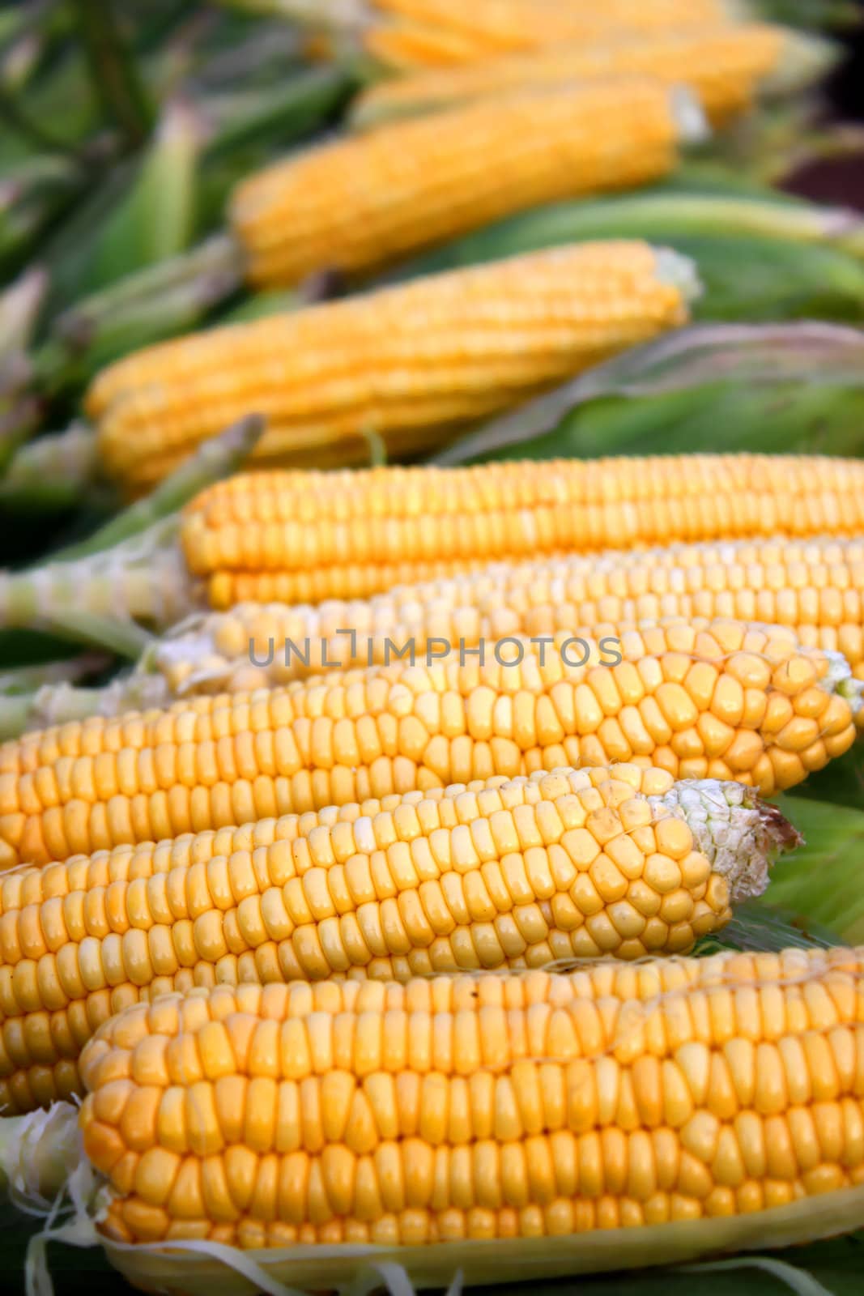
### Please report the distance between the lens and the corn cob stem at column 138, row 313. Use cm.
50.1 cm

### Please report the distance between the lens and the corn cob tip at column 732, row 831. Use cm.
29.9 cm

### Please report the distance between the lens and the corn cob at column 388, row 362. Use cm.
43.1 cm

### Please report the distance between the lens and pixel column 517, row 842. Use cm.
30.1 cm

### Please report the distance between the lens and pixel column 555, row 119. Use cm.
50.8 cm

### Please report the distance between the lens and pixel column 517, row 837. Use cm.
30.2 cm

